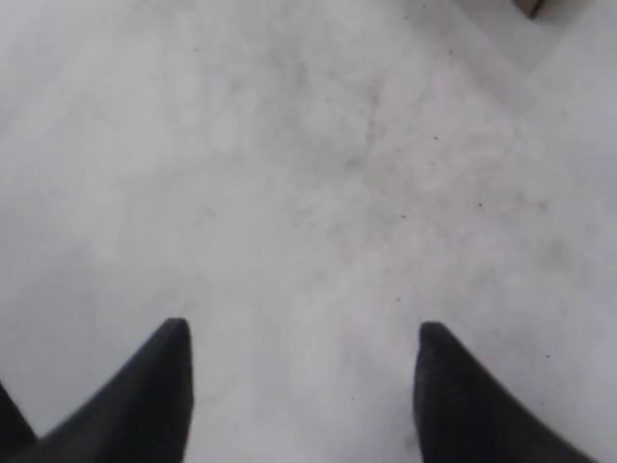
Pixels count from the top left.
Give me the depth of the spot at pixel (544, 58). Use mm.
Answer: Around 273 mm.
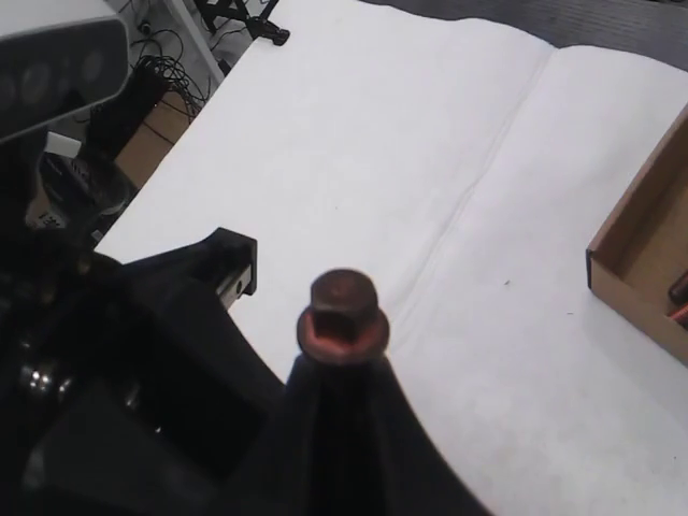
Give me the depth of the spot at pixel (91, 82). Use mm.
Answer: Around 140 mm.
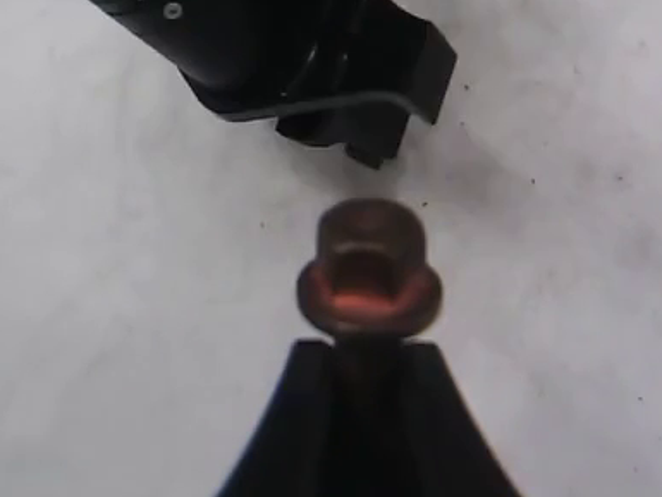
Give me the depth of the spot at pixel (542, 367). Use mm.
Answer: Around 314 mm.
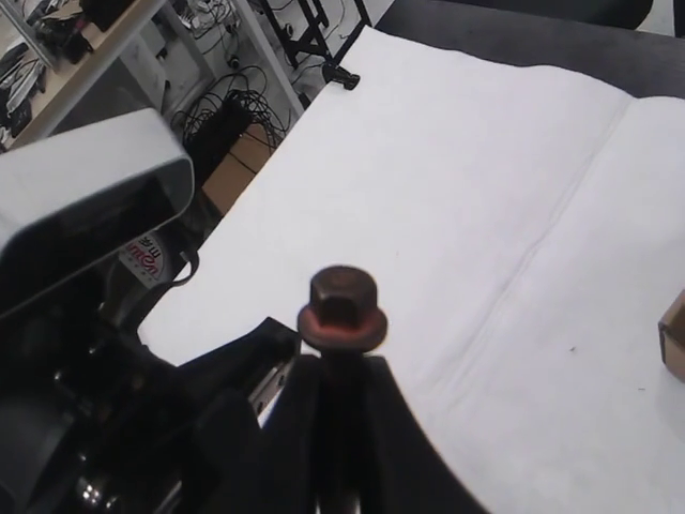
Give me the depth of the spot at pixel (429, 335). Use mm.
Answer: Around 434 mm.
